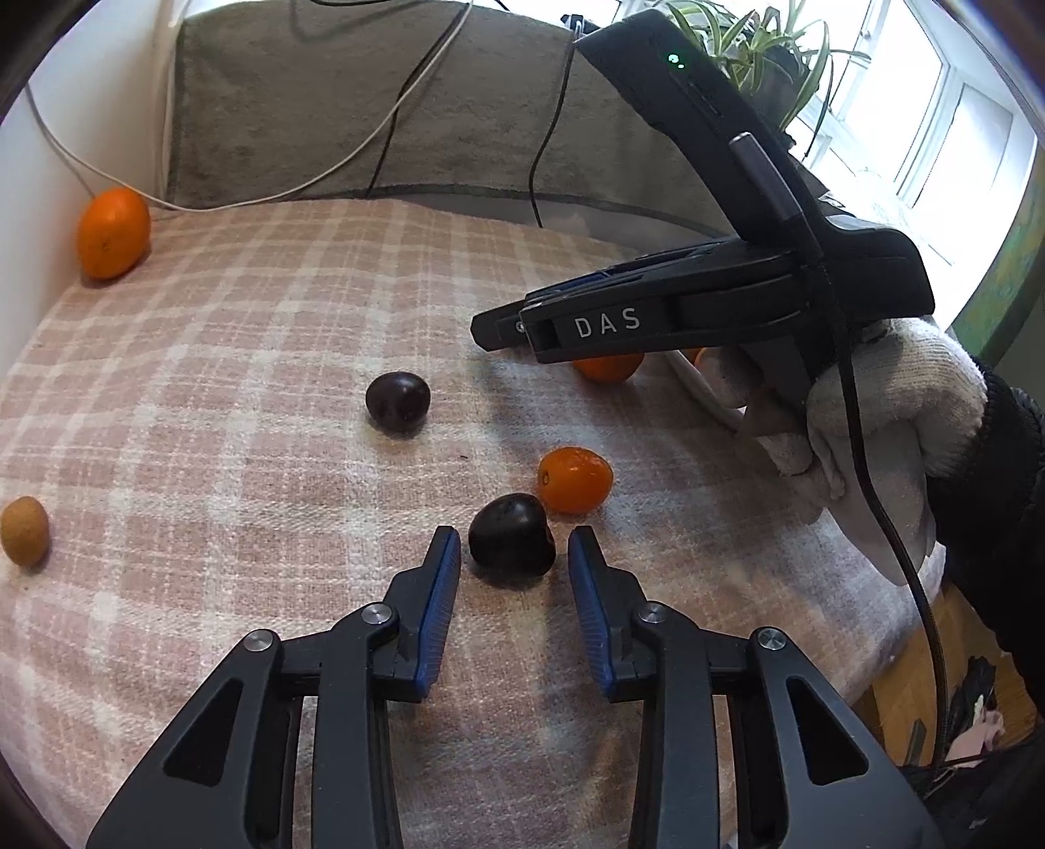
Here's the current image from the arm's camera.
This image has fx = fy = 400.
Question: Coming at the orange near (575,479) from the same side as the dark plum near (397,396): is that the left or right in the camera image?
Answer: left

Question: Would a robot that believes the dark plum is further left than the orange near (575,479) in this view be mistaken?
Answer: no

